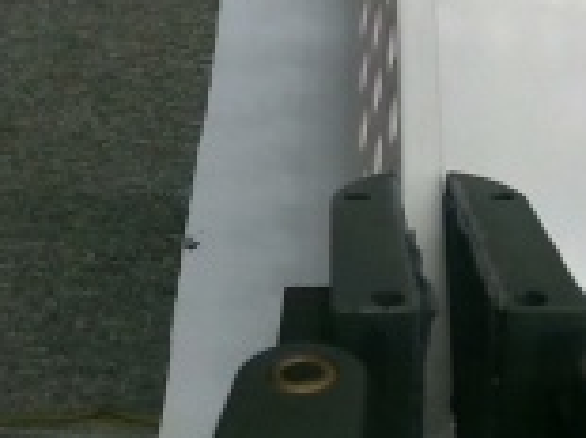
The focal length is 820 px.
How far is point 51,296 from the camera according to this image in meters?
0.806

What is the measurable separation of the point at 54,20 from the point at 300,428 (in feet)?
3.019

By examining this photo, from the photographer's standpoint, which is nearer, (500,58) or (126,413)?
(500,58)

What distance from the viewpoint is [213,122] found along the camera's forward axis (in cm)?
19.8

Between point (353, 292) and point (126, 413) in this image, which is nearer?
point (353, 292)

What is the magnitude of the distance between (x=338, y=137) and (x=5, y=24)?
795mm

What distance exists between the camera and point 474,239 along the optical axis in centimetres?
8.5

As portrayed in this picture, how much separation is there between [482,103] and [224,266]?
3.12 inches

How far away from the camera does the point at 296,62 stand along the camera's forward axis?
0.679ft

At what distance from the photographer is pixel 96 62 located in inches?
35.48

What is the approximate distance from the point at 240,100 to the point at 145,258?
0.648 m

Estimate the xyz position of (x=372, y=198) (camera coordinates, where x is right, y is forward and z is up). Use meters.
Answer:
(0.010, 0.096, 0.003)

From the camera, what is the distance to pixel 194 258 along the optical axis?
7.27 inches

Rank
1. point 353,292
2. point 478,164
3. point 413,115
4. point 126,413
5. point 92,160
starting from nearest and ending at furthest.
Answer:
point 353,292 → point 413,115 → point 478,164 → point 126,413 → point 92,160

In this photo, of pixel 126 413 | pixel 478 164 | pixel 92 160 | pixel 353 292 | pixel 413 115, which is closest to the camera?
pixel 353 292

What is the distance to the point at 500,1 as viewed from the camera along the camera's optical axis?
22.1 centimetres

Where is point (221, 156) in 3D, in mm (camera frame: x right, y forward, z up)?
(-16, 195, 15)

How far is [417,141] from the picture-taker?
0.102 m

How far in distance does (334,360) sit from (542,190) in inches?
5.71

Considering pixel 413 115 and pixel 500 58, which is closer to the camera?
pixel 413 115

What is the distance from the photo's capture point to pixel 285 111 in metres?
0.202

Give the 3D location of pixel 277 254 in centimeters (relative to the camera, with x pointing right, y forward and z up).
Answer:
(-0.3, 18.8, -0.8)

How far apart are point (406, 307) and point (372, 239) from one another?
0.014m
